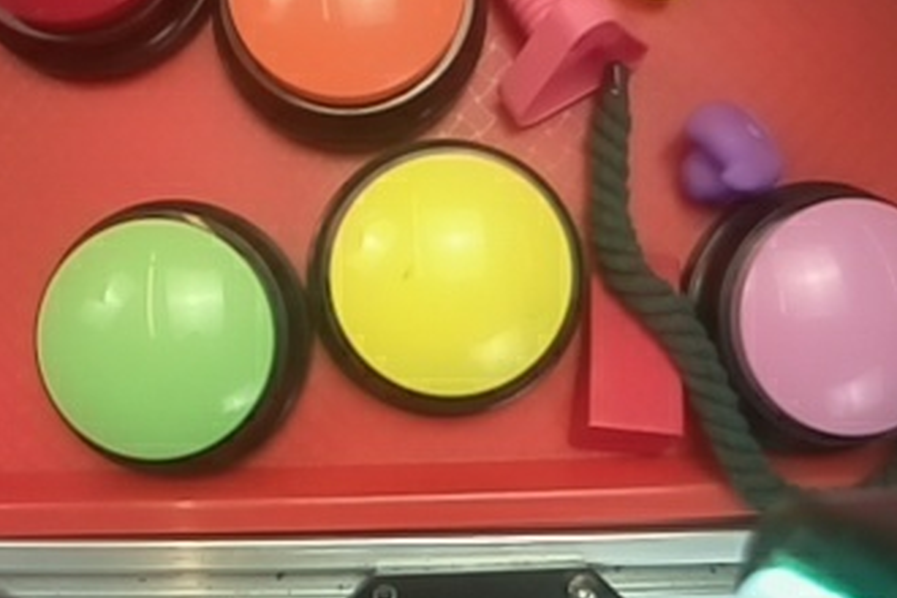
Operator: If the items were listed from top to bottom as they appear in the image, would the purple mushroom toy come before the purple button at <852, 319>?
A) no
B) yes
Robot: B
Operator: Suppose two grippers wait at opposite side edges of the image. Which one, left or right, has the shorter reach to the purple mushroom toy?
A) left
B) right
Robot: B
